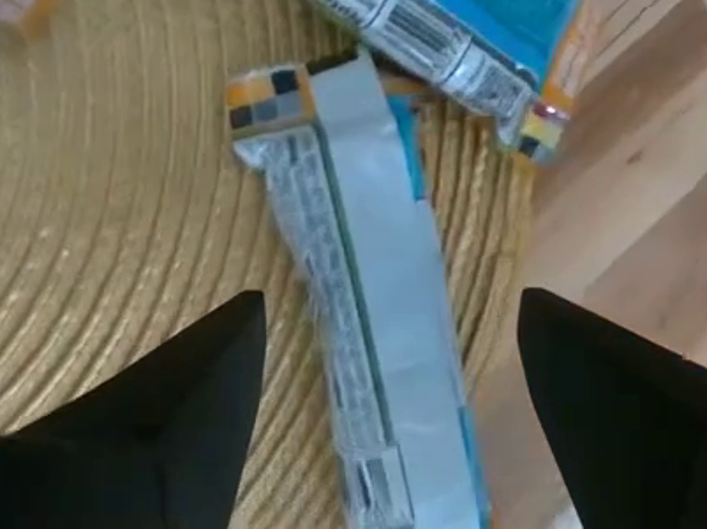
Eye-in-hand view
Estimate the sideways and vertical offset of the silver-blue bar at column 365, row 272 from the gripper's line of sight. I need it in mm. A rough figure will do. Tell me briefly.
Correction is 5 mm to the left and 6 mm up.

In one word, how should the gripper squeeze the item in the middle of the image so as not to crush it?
Gently

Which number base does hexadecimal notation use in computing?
Base 16

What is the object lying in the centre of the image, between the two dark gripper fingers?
It is a long, narrow wrapped package, mostly silver with blue along its edge.

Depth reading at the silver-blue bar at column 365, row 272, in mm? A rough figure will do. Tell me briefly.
Depth: 111 mm.

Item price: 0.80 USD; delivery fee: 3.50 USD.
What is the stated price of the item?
0.80 USD

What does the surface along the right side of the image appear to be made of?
Light-coloured wood

